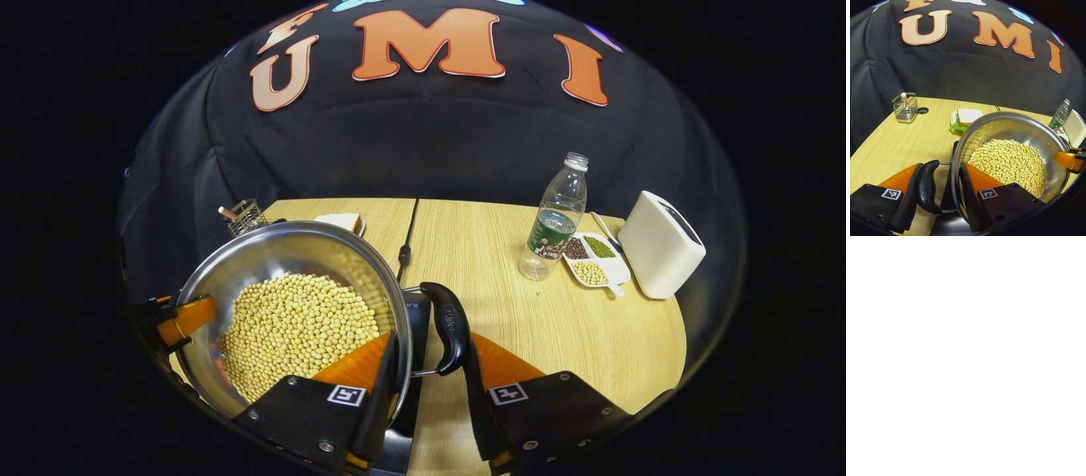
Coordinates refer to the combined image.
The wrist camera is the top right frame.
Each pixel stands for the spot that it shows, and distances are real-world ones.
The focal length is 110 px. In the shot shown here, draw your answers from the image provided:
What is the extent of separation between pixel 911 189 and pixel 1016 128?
0.791ft

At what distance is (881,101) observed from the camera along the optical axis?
1.730 ft

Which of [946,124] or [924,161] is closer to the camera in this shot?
[924,161]

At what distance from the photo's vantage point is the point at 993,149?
0.648 ft

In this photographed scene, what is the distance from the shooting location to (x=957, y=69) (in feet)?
1.678

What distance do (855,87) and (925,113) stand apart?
1.611 feet

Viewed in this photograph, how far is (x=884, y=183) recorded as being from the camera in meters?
0.055

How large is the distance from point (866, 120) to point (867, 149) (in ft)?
1.321

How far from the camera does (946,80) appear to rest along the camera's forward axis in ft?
1.842

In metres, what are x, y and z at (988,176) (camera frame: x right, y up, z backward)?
(0.028, -0.071, -0.099)

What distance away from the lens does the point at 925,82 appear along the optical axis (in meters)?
0.571

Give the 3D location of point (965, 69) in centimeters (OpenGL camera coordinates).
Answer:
(0.2, 29.1, -51.3)

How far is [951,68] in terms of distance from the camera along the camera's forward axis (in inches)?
20.00

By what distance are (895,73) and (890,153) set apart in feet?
1.871

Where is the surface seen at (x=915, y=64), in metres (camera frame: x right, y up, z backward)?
(-0.279, 0.358, -0.477)

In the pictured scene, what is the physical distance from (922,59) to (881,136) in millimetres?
494

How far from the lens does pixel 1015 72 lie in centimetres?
50.3

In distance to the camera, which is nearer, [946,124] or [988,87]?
[946,124]

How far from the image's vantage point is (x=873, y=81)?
41.9 cm

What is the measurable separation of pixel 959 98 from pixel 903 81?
396 millimetres

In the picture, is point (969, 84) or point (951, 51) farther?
point (969, 84)
